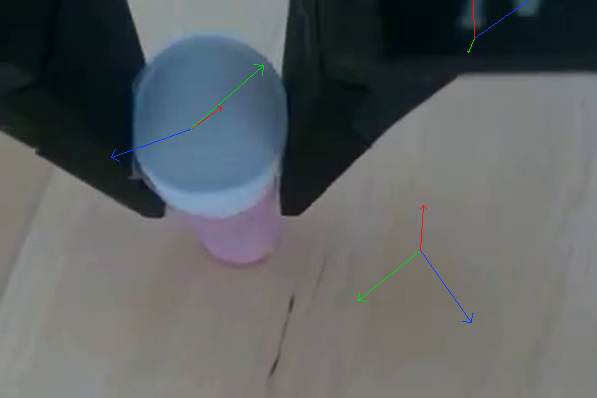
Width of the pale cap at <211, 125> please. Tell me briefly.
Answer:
It's about 2.3 centimeters across.
